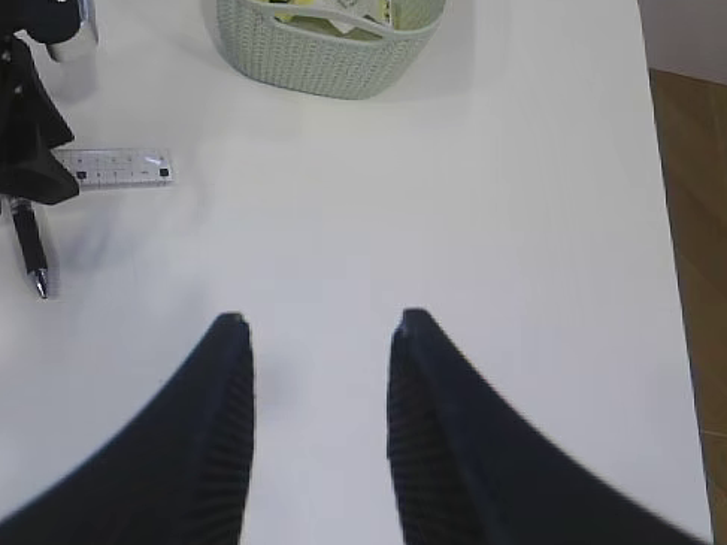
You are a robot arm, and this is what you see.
How far am I from the pen near column 21, row 211, measured at the fingertips?
=> Around 35.1 centimetres.
